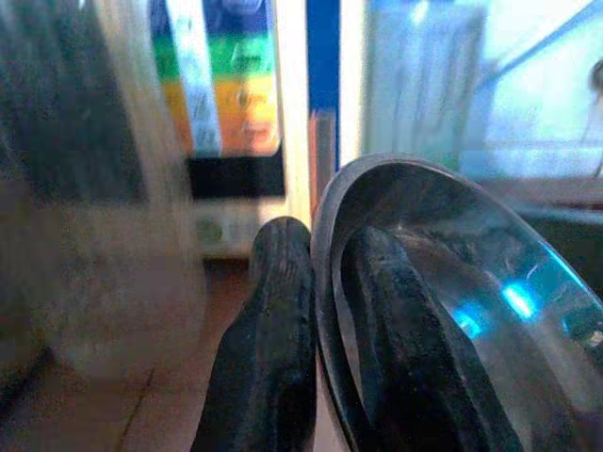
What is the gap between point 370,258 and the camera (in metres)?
0.079

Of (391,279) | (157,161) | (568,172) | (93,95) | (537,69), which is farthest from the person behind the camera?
(568,172)

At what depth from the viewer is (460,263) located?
17.2cm

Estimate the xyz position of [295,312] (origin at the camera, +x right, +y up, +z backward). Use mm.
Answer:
(-2, -15, -66)

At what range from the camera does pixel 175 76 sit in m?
0.203

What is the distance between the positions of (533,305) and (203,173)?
0.190 metres

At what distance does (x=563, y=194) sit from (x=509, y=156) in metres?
0.068

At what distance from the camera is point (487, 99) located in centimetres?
39.4

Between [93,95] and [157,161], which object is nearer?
[93,95]

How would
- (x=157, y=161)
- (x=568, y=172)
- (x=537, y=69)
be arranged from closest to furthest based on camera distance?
1. (x=157, y=161)
2. (x=537, y=69)
3. (x=568, y=172)

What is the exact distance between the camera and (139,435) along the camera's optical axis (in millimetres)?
189

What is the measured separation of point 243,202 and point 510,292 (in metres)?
0.158

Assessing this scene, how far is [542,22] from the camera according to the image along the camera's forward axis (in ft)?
1.163

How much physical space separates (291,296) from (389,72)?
0.570 ft

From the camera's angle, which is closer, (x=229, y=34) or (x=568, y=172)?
(x=229, y=34)

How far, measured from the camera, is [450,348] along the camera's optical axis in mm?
61

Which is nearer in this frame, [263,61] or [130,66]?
[130,66]

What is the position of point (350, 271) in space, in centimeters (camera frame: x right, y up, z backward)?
(1.0, -1.0, -8.5)

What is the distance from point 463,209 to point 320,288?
0.109 meters

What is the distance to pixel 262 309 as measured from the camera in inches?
2.62

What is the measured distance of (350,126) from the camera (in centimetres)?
22.0

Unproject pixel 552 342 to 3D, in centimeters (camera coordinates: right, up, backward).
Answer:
(11.1, -5.2, -17.1)

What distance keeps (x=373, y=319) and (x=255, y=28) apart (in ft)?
0.570
